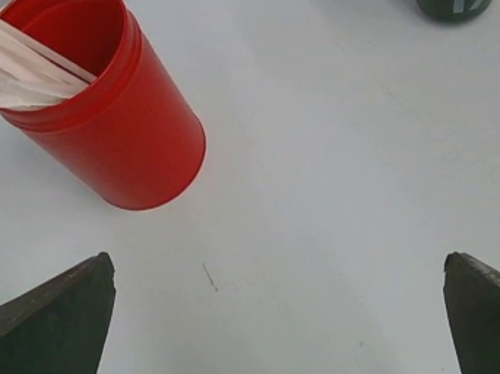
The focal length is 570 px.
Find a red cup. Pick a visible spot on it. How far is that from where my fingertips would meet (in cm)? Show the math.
Where the fingertips would meet: pixel (275, 269), depth ~ 14.9 cm
Red cup: pixel (129, 138), depth ~ 38.5 cm
Ahead = object depth - fingertip depth = 38.5 - 14.9 = 23.6 cm
Right of the fingertips ~ -10.2 cm
Down from the fingertips ~ -6.1 cm
Total distance = sqrt(ahead**2 + right**2 + down**2) = sqrt(23.6**2 + (-10.2)**2 + (-6.1)**2) = 26.4 cm
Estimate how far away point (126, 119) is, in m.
0.371
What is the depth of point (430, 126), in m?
0.452
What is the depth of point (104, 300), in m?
0.144
